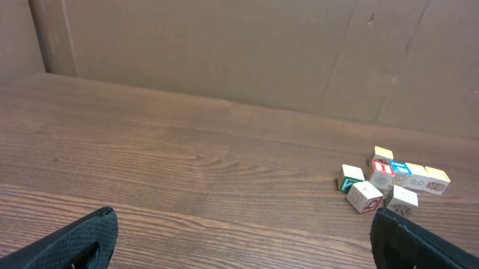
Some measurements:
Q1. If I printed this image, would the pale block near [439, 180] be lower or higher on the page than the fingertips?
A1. Higher.

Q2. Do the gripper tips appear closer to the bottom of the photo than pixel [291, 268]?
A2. No.

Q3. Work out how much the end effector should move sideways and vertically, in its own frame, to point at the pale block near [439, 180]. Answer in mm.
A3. 321 mm right, 164 mm down.

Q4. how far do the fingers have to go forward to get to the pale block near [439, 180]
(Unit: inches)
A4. Roughly 9.7 in.

